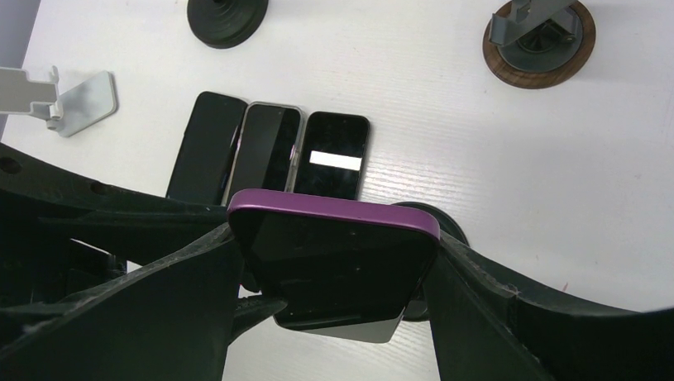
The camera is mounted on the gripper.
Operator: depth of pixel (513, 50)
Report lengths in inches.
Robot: 12.9 inches
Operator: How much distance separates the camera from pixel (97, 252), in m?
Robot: 0.183 metres
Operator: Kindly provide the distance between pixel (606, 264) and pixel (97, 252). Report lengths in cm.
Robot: 37.0 centimetres
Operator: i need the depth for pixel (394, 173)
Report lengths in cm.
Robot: 36.1 centimetres
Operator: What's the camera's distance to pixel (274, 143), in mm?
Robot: 399 millimetres
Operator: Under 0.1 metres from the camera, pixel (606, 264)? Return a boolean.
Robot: false
